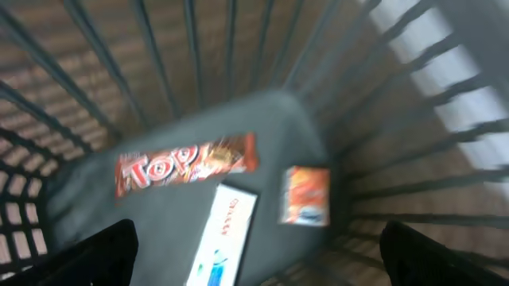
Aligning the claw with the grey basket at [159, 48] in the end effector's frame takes 8 cm left and 5 cm up.
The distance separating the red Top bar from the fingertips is 26 cm.
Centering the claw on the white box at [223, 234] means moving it 4 cm left and 17 cm down.
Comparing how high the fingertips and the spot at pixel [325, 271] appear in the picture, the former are higher.
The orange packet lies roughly 25 cm from the fingertips.
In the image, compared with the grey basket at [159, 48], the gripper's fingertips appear lower.
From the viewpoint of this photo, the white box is 31 cm away.
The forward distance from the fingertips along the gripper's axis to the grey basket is 16 cm.
